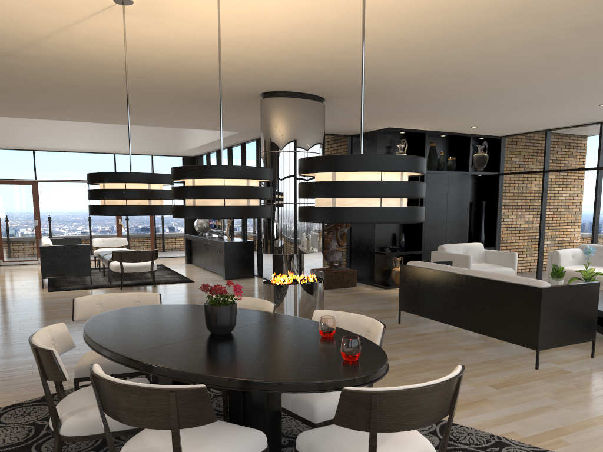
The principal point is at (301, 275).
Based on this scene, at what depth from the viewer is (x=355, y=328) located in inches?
126

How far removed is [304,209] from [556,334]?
3610mm

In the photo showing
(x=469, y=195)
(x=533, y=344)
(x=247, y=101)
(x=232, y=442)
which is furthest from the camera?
(x=469, y=195)

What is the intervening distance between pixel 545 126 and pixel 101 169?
33.4 ft

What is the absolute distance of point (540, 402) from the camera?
12.9 ft

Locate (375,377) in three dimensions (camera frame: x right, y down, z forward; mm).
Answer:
(322, 444, 2267)

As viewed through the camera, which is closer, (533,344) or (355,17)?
(355,17)

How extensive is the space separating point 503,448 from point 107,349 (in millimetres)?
2373

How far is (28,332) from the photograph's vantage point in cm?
603

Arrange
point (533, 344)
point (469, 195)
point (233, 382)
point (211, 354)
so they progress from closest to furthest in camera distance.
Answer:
1. point (233, 382)
2. point (211, 354)
3. point (533, 344)
4. point (469, 195)

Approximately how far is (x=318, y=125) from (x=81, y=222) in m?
10.8

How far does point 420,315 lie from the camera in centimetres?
609

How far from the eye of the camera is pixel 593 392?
13.6 feet

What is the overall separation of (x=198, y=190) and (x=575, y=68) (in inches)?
162

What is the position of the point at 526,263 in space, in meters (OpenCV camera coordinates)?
(4.12, -0.23, 9.54)

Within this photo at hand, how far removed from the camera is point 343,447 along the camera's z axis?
2268mm

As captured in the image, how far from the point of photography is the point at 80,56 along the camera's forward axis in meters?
4.44

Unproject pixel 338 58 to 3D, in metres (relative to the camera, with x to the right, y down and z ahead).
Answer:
(0.32, -1.89, 4.51)

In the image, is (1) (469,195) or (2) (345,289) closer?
(2) (345,289)

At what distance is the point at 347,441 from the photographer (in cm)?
232

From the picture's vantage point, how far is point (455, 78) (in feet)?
17.2

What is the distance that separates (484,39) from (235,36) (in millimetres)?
1904

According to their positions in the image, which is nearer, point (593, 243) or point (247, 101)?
point (247, 101)
